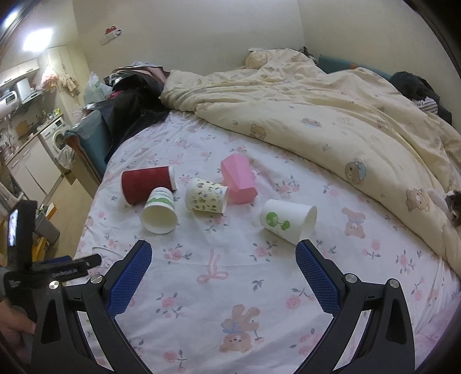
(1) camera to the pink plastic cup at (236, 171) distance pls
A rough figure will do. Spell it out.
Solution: thirty-six centimetres
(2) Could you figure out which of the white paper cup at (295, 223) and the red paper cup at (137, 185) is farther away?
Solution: the red paper cup
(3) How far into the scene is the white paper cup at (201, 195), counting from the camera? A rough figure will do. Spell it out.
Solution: thirty-two centimetres
